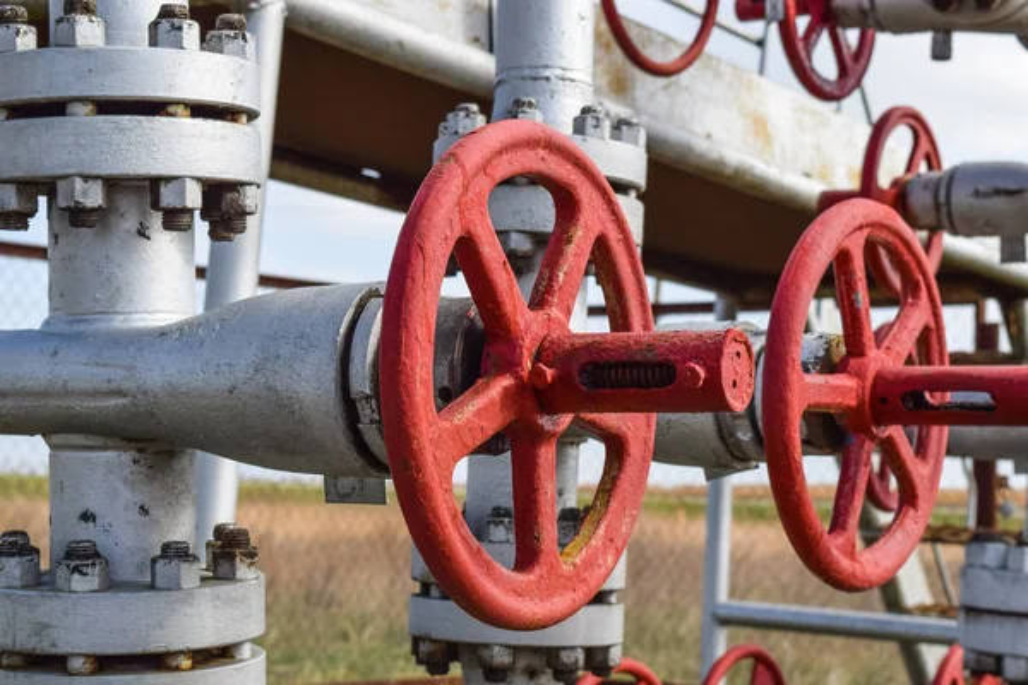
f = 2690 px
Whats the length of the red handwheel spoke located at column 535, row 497 0.13 m.
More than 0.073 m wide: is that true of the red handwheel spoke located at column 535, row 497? No.
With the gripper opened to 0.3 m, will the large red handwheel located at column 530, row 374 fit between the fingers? No.
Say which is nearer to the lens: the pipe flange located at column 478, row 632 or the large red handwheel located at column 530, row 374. The large red handwheel.
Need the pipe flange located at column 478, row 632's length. 0.25 m.
